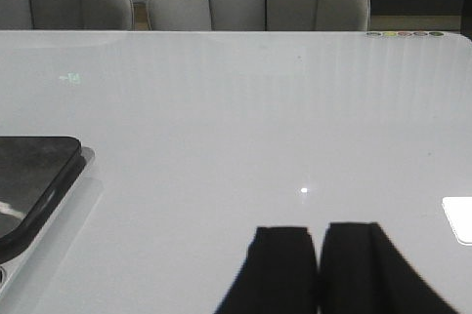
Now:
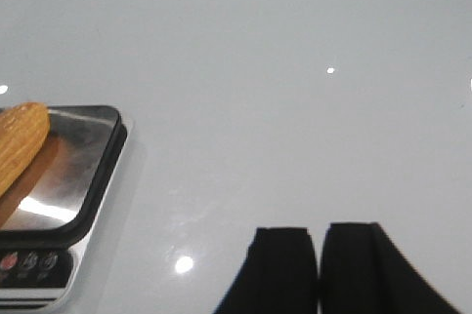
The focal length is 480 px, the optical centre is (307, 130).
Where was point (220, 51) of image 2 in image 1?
[192, 106]
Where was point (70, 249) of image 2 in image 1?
[2, 265]
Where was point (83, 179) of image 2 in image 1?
[29, 198]
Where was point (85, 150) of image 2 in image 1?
[37, 173]
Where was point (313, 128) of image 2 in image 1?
[282, 170]
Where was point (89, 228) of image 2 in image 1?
[25, 248]
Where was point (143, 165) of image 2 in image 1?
[97, 199]
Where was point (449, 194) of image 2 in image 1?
[422, 229]
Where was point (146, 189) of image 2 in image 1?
[97, 221]
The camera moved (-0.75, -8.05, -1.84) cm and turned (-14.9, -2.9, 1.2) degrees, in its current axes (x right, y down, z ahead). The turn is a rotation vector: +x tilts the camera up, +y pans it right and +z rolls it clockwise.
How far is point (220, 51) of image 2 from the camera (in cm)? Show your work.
Match in image 1: (192, 106)
Lens distortion: small
With the camera's turn undone = (192, 106) rotated by (14.9, 2.9, -1.2) degrees = (211, -20)
Shift in y = -20 - 51 = -71 px
Pixels from centre = -20 - 130 = -150 px
Depth = (focal length * move down - pixels from centre * move ahead) / shift = (480 * (-8.05) - (-150) * (-1.84)) / (-71) = (-3864 - 276) / (-71) = -4140 / (-71) = 58.3 cm
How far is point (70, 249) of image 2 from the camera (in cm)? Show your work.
Match in image 1: (2, 265)
Lens distortion: small
With the camera's turn undone = (2, 265) rotated by (14.9, 2.9, -1.2) degrees = (47, 140)
Shift in y = 140 - 249 = -109 px
Pixels from centre = 140 - 130 = 10 px
Depth = (focal length * move down - pixels from centre * move ahead) / shift = (480 * (-8.05) - 10 * (-1.84)) / (-109) = (-3864 - (-18.4)) / (-109) = -3845.6 / (-109) = 35.3 cm
